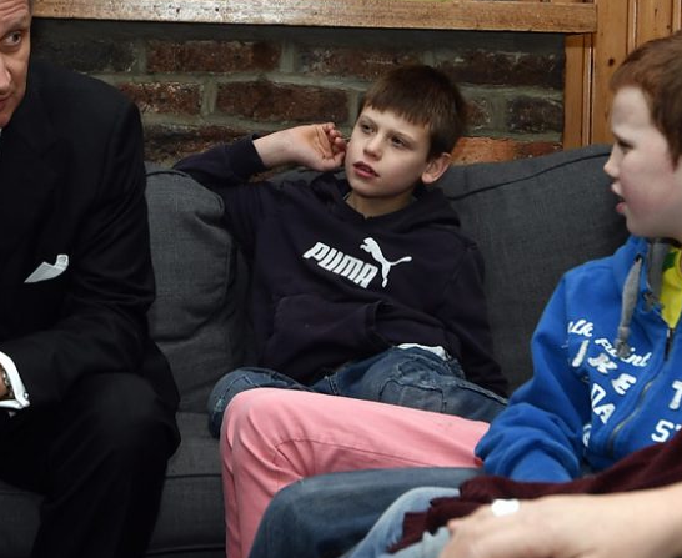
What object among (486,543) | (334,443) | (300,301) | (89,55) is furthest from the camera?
(89,55)

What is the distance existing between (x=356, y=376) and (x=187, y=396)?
37cm

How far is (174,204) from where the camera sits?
267 cm

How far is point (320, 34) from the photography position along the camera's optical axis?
10.8 ft

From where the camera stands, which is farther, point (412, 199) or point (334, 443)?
point (412, 199)

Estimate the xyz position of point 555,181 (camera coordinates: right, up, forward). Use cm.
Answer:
(37, 17, 264)

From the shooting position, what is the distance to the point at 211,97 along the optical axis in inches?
129

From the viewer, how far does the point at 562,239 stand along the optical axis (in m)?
2.57

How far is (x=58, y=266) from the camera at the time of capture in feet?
7.31

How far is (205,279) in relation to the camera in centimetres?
264

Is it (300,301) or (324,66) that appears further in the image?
(324,66)

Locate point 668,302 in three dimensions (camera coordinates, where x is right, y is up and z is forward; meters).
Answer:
(0.42, -0.03, 1.92)

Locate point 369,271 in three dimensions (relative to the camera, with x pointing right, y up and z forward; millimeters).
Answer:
(47, 12, 2499)

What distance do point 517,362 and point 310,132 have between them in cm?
57

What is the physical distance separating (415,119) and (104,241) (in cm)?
61

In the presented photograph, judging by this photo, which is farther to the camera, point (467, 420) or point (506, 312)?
point (506, 312)

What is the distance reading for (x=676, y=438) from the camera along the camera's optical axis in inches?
58.8

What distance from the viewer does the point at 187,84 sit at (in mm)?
3276

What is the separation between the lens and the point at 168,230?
8.68 feet

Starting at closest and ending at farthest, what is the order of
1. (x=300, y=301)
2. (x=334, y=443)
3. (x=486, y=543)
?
(x=486, y=543) → (x=334, y=443) → (x=300, y=301)

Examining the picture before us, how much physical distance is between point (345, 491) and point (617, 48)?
2.06 meters

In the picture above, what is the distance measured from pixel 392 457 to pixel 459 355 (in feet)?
1.61

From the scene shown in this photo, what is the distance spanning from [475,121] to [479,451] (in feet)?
5.07
